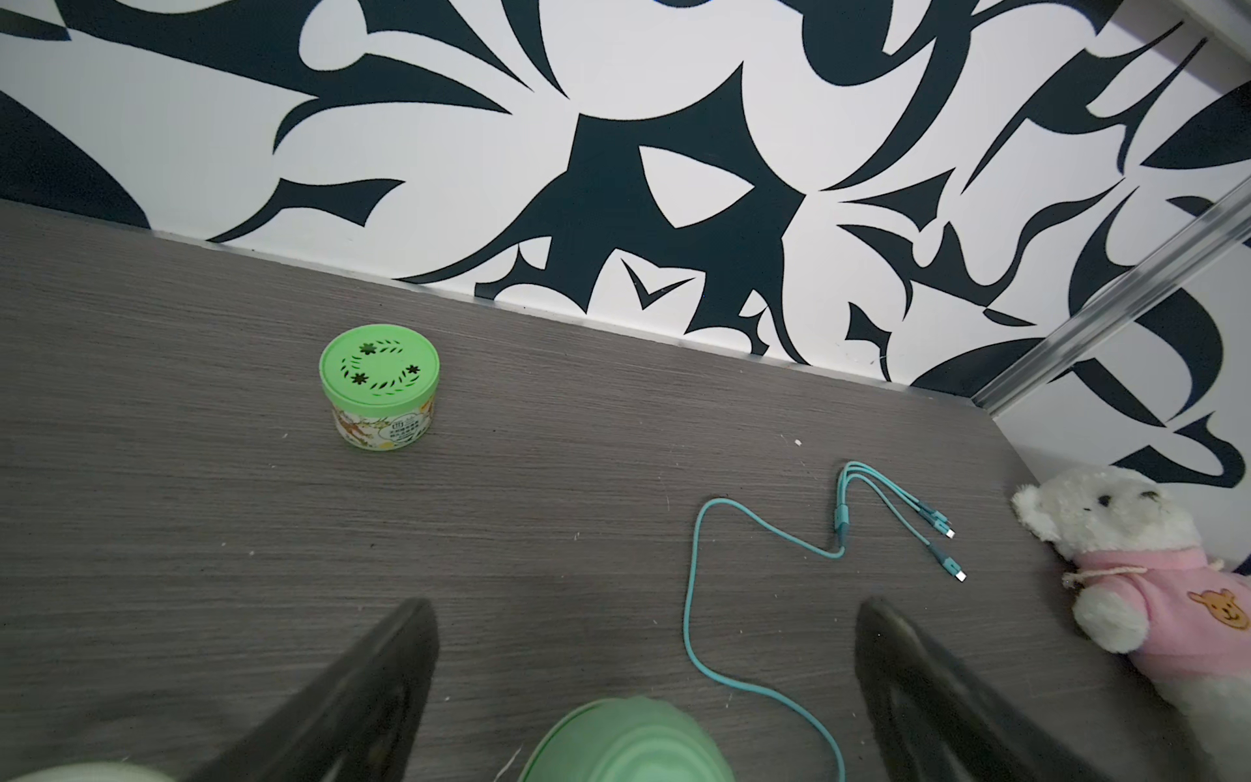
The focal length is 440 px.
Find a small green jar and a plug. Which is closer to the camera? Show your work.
Small green jar: at (380, 362), depth ≈ 28.6 cm
Plug: at (945, 560), depth ≈ 43.1 cm
Compare the depths: 28.6 < 43.1
Closer: small green jar
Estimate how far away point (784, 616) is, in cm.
33.4
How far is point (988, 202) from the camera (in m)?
0.472
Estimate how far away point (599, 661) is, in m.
0.269
